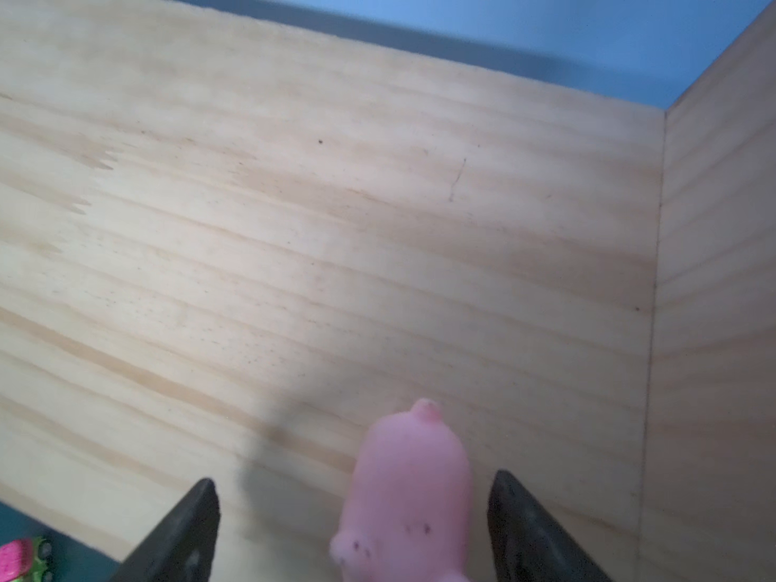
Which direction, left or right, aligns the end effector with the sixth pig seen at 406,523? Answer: I'd say right.
